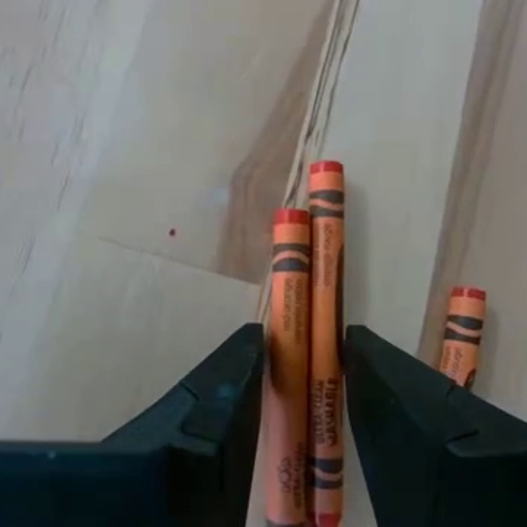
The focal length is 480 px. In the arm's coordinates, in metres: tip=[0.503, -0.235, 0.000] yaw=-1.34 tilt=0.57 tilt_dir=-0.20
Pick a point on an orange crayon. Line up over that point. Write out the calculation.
Orange crayon: at (467, 299)
Where the gripper would land: (307, 350)
Gap right in the image ≈ 0.042 m
Gap up in the image ≈ 0.013 m
Image right, in the arm's axes = (cos(yaw), sin(yaw)) = (cos(-1.34), sin(-1.34)) = (0.229, -0.973)
Image up, in the arm's axes = (-sin(yaw), cos(yaw)) = (0.973, 0.229)
Move = gap right × image right + gap up × image up = 0.042 × (0.229, -0.973) + 0.013 × (0.973, 0.229) = (0.022, -0.038) m
Target = tip + move = (0.503, -0.235) + (0.022, -0.038) = (0.525, -0.273) m
Length of the move = √(0.022² + (-0.038)²) = 0.044 m
Lined up before moving (within 0.02 m)? 0.044 ≥ 0.02, so no
